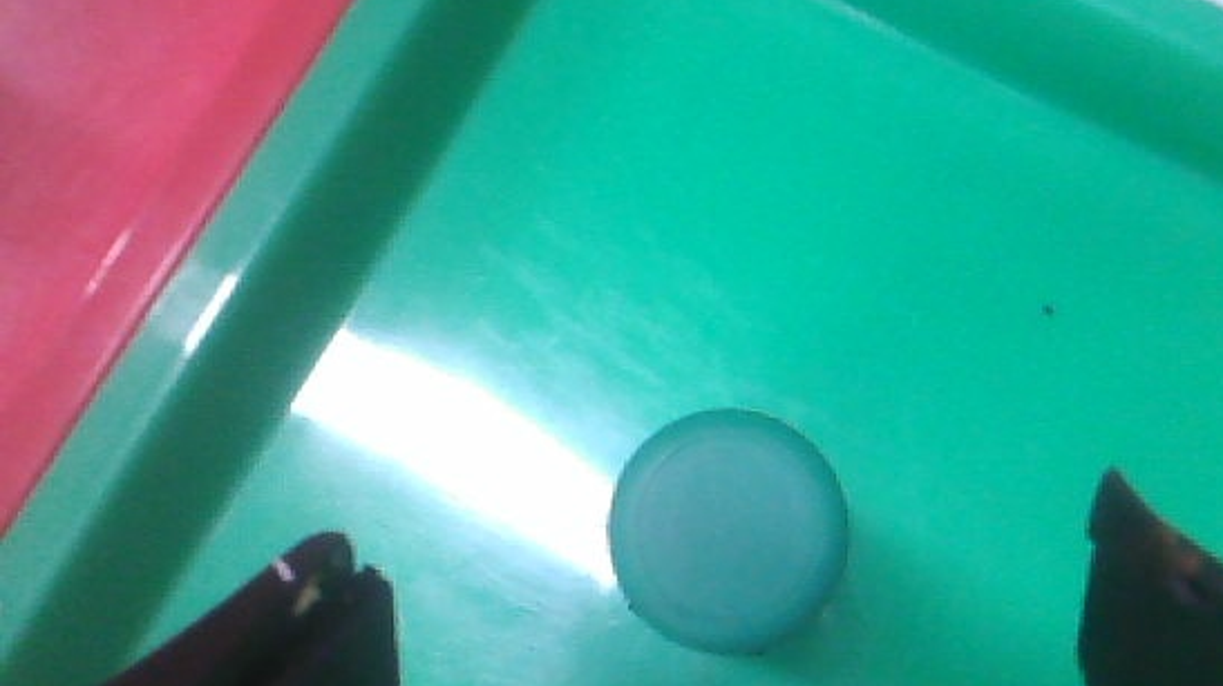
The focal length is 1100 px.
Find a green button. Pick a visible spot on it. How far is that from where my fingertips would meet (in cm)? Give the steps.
Where the fingertips would meet: pixel (737, 606), depth: about 11.7 cm
Green button: pixel (727, 526), depth: about 17.3 cm
Forward = object depth - fingertip depth = 17.3 - 11.7 = 5.6 cm
Right of the fingertips: about 0.0 cm
Down from the fingertips: about 0.3 cm
Total distance = sqrt(forward^2 + right^2 + down^2) = sqrt(5.6^2 + 0.0^2 + 0.3^2) = 5.6 cm
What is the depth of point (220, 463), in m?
0.240
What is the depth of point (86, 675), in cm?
23.0
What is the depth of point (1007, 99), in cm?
27.2
